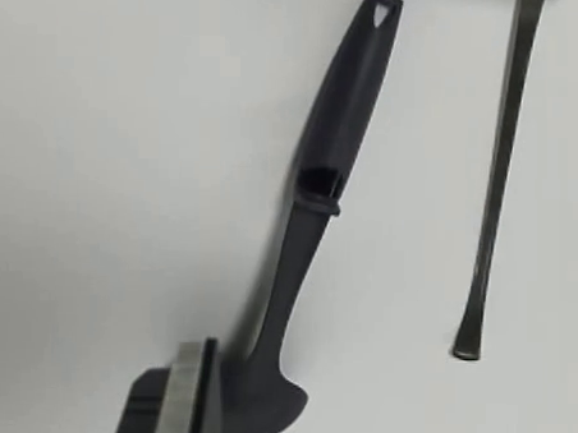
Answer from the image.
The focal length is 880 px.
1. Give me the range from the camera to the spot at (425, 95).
That's 0.553 m.
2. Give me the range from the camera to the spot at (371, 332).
That's 0.623 m.
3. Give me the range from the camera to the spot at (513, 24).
That's 0.540 m.
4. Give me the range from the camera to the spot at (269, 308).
That's 0.557 m.
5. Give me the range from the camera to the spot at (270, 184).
That's 0.567 m.
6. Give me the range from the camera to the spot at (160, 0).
That's 0.508 m.
